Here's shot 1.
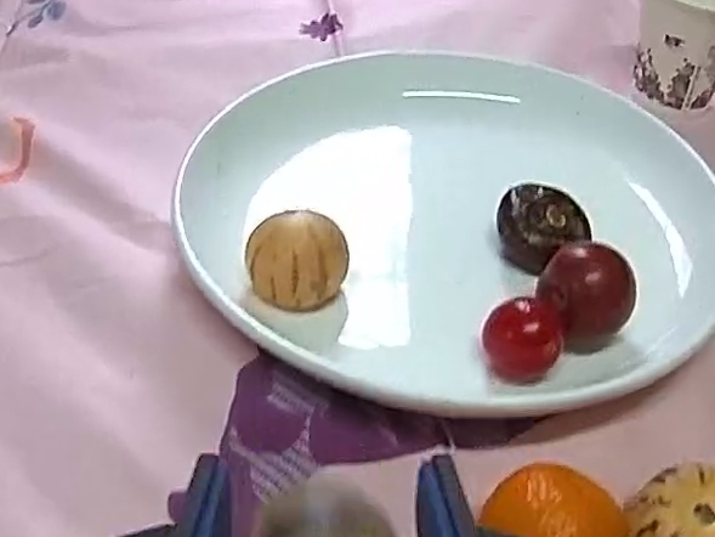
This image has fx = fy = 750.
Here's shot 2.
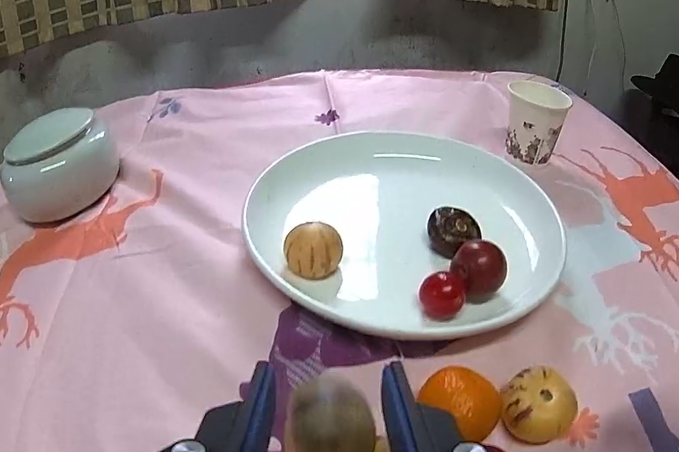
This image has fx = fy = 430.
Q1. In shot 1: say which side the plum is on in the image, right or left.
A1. right

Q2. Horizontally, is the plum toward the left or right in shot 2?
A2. right

